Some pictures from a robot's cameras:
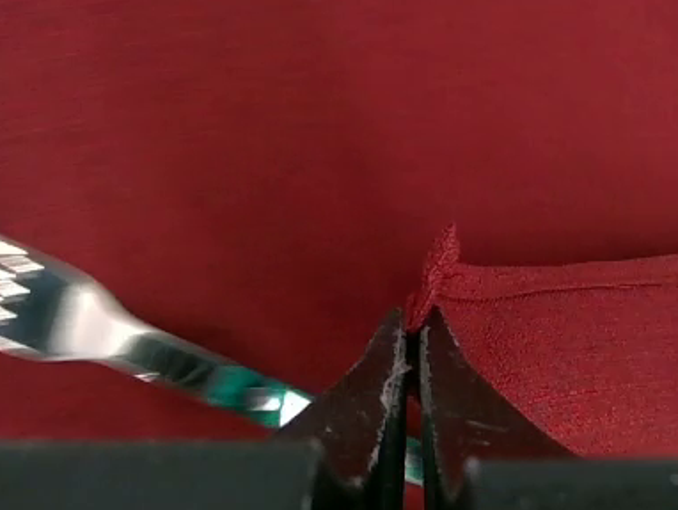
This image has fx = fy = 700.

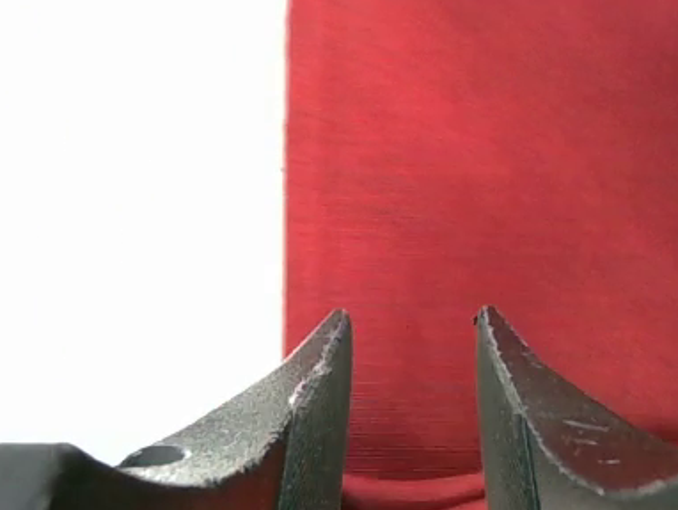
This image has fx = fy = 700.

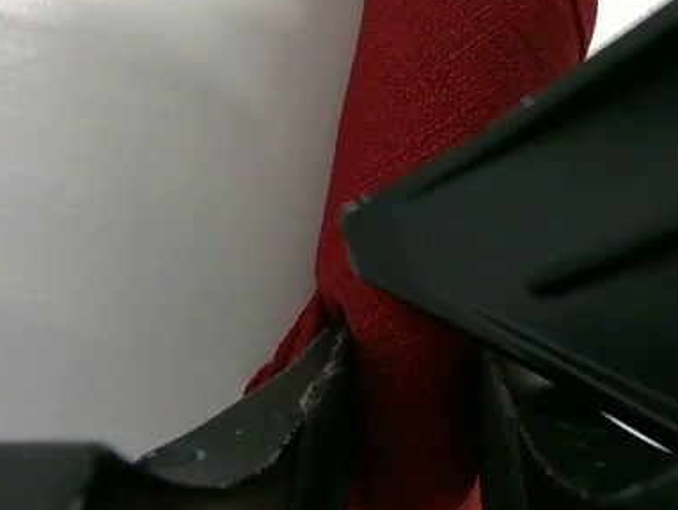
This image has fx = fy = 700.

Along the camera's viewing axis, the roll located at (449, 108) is 120 millimetres out.
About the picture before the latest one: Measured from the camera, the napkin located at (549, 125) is 220 millimetres away.
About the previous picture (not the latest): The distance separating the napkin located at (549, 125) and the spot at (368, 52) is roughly 66 millimetres.
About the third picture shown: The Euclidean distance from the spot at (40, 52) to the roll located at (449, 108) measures 65 millimetres.
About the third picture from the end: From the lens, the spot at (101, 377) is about 196 millimetres away.
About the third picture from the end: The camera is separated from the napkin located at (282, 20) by 233 millimetres.
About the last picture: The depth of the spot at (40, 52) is 106 millimetres.
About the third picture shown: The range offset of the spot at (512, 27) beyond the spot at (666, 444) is 34 millimetres.
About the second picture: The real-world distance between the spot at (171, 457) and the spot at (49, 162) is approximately 194 millimetres.
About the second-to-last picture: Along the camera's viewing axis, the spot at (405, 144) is 227 millimetres out.
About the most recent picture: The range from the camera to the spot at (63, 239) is 114 millimetres.
